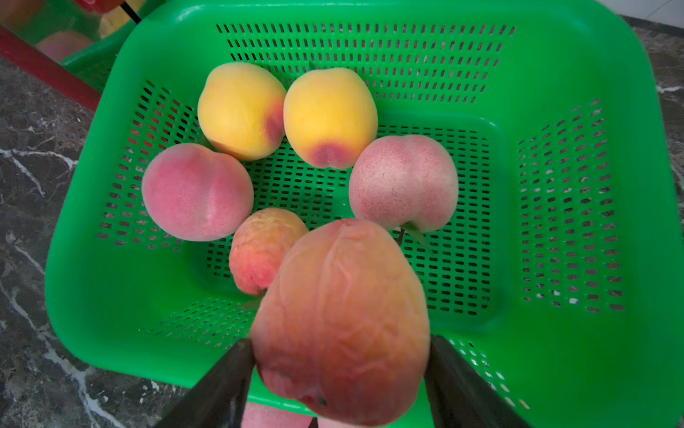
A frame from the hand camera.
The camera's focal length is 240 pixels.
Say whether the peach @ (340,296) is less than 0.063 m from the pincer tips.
Yes
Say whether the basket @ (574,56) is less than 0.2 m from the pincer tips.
No
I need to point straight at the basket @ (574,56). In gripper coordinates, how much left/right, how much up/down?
0.163 m to the right; 0.105 m up
